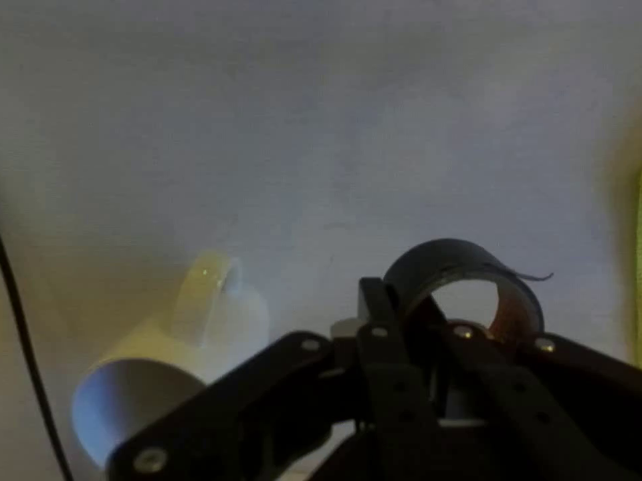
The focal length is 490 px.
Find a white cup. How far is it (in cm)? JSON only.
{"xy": [193, 341], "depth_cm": 21.5}
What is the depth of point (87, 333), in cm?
35.0
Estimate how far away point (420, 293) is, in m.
0.148
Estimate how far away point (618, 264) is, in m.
0.265
